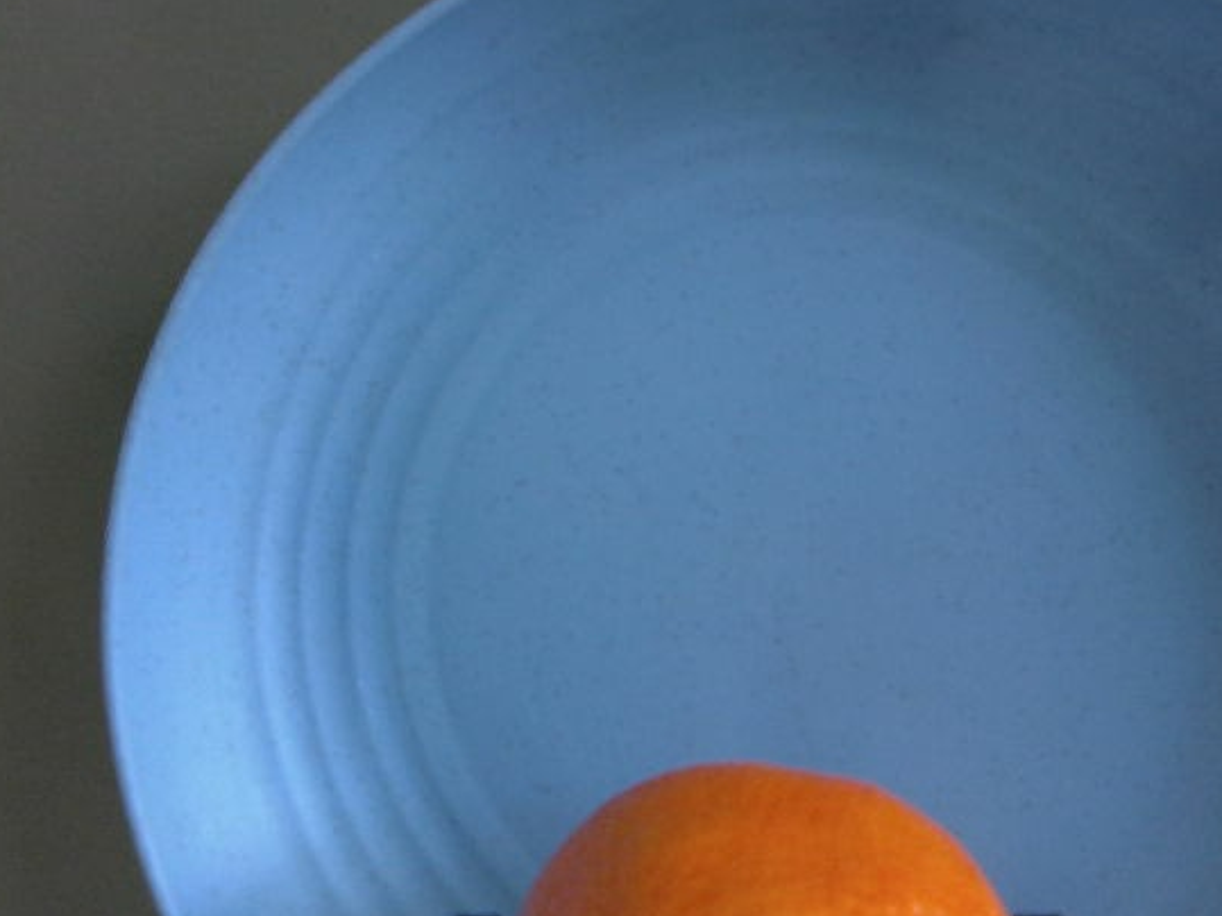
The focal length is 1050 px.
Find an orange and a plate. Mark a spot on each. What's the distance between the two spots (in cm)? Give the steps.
Orange: pixel (722, 844), depth ~ 13.0 cm
Plate: pixel (803, 329), depth ~ 18.4 cm
Offset across the image ~ 6.8 cm
Depth offset = 18.4 - 13.0 = 5.4 cm
Distance = sqrt(offset across the image**2 + depth offset**2) = sqrt(6.8**2 + 5.4**2) = 8.7 cm
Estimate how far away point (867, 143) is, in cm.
18.1
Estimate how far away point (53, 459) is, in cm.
20.4
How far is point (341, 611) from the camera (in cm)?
19.0
